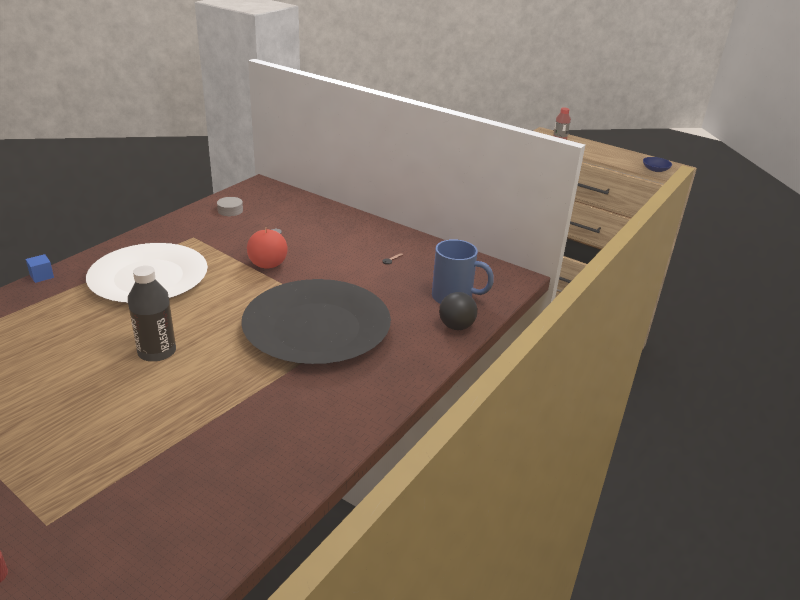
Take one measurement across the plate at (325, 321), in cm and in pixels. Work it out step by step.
Real size ≈ 24.2 cm
Endpoints: (242, 321), (390, 321)
Size in the image = 390 − 242 = 148 px
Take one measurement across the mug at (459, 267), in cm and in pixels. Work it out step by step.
Real size ≈ 9.0 cm
Endpoints: (433, 273), (484, 263)
Size in the image = √((484 − 433)² + (273 − 263)²) = 52 px
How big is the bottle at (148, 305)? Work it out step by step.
Real size ≈ 15.1 cm
Endpoints: (142, 266), (158, 360)
Size in the image = √((158 − 142)² + (360 − 266)²) = 95 px
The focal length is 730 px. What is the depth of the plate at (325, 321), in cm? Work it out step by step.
Depth = focal length × real size ÷ size in the image = 730 × 24.2 ÷ 148 = 119.4 cm
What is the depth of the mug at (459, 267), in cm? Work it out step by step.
Depth = focal length × real size ÷ size in the image = 730 × 9.0 ÷ 52 = 126.3 cm
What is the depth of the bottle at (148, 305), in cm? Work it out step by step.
Depth = focal length × real size ÷ size in the image = 730 × 15.1 ÷ 95 = 116.0 cm
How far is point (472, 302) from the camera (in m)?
1.204
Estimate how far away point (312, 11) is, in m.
4.201
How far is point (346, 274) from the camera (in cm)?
136.6
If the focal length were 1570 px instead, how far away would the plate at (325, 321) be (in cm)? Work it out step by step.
Depth = focal length × real size ÷ size in the image = 1570 × 24.2 ÷ 148 = 256.7 cm
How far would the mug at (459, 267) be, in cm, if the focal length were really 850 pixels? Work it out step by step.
Depth = focal length × real size ÷ size in the image = 850 × 9.0 ÷ 52 = 147.1 cm
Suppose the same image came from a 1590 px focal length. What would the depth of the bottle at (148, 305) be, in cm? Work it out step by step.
Depth = focal length × real size ÷ size in the image = 1590 × 15.1 ÷ 95 = 252.7 cm
